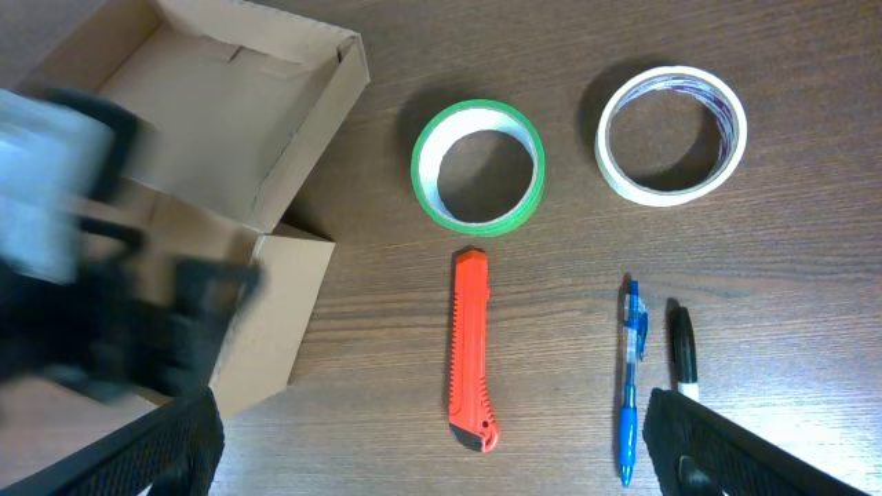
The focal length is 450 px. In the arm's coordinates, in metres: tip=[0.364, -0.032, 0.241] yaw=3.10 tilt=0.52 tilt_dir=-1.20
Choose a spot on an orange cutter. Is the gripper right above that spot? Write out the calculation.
Orange cutter: pixel (473, 422)
Where the gripper would land: (511, 306)
Gap right in the picture ~ -0.027 m
Gap up in the picture ~ -0.085 m
Picture right, in the arm's axes = (cos(yaw), sin(yaw)) = (cos(3.10), sin(3.10)) = (-0.999, 0.042)
Picture up, in the arm's axes = (-sin(yaw), cos(yaw)) = (-0.042, -0.999)
Move = gap right * picture right + gap up * picture up = -0.027 * (-0.999, 0.042) + (-0.085) * (-0.042, -0.999) = (0.031, 0.084) m
New position = tip + move = (0.364, -0.032) + (0.031, 0.084) = (0.395, 0.052) m
Length of the move = sqrt(0.031**2 + 0.084**2) = 0.090 m
Lined up (within 0.02 m)? 0.090 >= 0.02, so no
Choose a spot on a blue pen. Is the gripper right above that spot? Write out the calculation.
Blue pen: pixel (636, 309)
Where the gripper would land: (511, 306)
Gap right in the picture ~ 0.087 m
Gap up in the picture ~ 0.001 m
Picture right, in the arm's axes = (cos(yaw), sin(yaw)) = (cos(3.10), sin(3.10)) = (-0.999, 0.042)
Picture up, in the arm's axes = (-sin(yaw), cos(yaw)) = (-0.042, -0.999)
Move = gap right * picture right + gap up * picture up = 0.087 * (-0.999, 0.042) + 0.001 * (-0.042, -0.999) = (-0.087, 0.003) m
New position = tip + move = (0.364, -0.032) + (-0.087, 0.003) = (0.277, -0.029) m
Length of the move = sqrt((-0.087)**2 + 0.003**2) = 0.087 m
Lined up (within 0.02 m)? 0.087 >= 0.02, so no
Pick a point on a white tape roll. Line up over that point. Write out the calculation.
White tape roll: pixel (691, 81)
Where the gripper would land: (511, 306)
Gap right in the picture ~ 0.122 m
Gap up in the picture ~ 0.154 m
Picture right, in the arm's axes = (cos(yaw), sin(yaw)) = (cos(3.10), sin(3.10)) = (-0.999, 0.042)
Picture up, in the arm's axes = (-sin(yaw), cos(yaw)) = (-0.042, -0.999)
Move = gap right * picture right + gap up * picture up = 0.122 * (-0.999, 0.042) + 0.154 * (-0.042, -0.999) = (-0.128, -0.149) m
New position = tip + move = (0.364, -0.032) + (-0.128, -0.149) = (0.236, -0.181) m
Length of the move = sqrt((-0.128)**2 + (-0.149)**2) = 0.196 m
Lined up already (within 0.02 m)? 0.196 >= 0.02, so no
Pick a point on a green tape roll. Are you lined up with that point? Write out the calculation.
Green tape roll: pixel (473, 116)
Where the gripper would land: (511, 306)
Gap right in the picture ~ -0.024 m
Gap up in the picture ~ 0.135 m
Picture right, in the arm's axes = (cos(yaw), sin(yaw)) = (cos(3.10), sin(3.10)) = (-0.999, 0.042)
Picture up, in the arm's axes = (-sin(yaw), cos(yaw)) = (-0.042, -0.999)
Move = gap right * picture right + gap up * picture up = -0.024 * (-0.999, 0.042) + 0.135 * (-0.042, -0.999) = (0.018, -0.136) m
New position = tip + move = (0.364, -0.032) + (0.018, -0.136) = (0.382, -0.168) m
Length of the move = sqrt(0.018**2 + (-0.136)**2) = 0.137 m
Lined up (within 0.02 m)? 0.137 >= 0.02, so no
